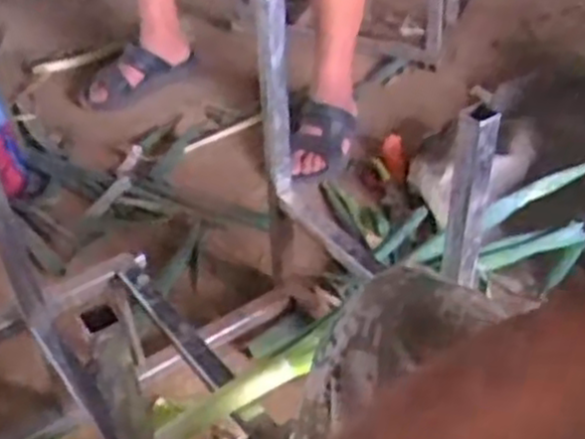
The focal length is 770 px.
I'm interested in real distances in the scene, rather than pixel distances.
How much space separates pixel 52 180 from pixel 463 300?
114.5cm

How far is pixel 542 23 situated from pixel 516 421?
73.17 inches

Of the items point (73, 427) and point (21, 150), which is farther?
point (21, 150)

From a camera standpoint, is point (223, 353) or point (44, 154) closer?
point (223, 353)

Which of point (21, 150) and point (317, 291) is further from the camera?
point (21, 150)

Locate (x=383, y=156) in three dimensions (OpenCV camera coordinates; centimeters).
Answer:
(17.8, -12.3, 150.2)

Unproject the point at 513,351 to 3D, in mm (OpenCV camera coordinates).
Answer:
(102, 61, 350)

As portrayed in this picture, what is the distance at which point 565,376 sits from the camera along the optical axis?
339mm

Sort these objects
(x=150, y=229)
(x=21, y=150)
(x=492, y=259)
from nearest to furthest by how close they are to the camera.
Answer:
1. (x=492, y=259)
2. (x=150, y=229)
3. (x=21, y=150)

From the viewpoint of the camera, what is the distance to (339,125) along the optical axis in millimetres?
1481

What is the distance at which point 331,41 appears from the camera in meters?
1.52

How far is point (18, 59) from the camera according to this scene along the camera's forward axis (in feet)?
5.75

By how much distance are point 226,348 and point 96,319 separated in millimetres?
571

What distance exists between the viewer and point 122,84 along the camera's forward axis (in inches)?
67.03

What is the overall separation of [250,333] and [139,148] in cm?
57.0

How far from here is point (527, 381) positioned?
339 millimetres

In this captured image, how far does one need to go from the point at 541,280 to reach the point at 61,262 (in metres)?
0.76

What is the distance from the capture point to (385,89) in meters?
1.72

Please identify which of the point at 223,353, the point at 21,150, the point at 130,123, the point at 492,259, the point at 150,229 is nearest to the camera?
the point at 492,259

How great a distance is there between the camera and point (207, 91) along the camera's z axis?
1.72 m

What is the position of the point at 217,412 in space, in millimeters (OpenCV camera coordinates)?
(-73, 189, 746)

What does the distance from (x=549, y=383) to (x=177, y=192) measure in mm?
1114

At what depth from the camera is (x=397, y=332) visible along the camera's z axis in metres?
0.46
